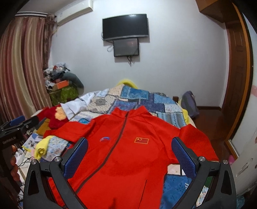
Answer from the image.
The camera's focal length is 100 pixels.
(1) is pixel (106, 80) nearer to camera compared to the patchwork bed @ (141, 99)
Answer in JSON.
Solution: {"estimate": false}
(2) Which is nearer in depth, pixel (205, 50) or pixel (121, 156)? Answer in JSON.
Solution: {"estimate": "pixel (121, 156)"}
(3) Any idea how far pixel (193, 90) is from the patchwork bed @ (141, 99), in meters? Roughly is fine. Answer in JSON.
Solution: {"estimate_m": 1.4}
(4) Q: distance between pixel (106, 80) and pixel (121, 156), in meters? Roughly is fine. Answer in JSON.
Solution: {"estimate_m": 1.6}
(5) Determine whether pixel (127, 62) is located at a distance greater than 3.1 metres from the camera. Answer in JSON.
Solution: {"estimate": false}
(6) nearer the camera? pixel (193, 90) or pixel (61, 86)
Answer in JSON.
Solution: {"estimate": "pixel (61, 86)"}
